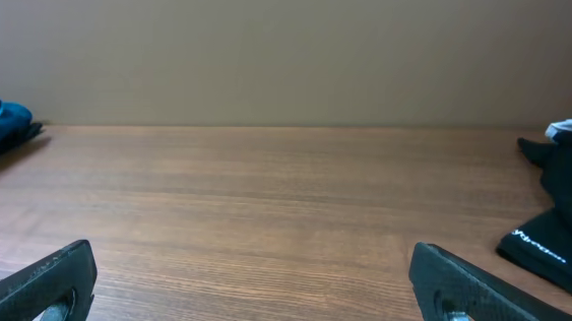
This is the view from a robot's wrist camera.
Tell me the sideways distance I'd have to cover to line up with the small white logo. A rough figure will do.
right 26 cm
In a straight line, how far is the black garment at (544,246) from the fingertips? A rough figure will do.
36 cm
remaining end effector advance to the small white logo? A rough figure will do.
19 cm
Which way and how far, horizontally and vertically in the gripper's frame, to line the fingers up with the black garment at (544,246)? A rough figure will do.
right 27 cm / down 16 cm
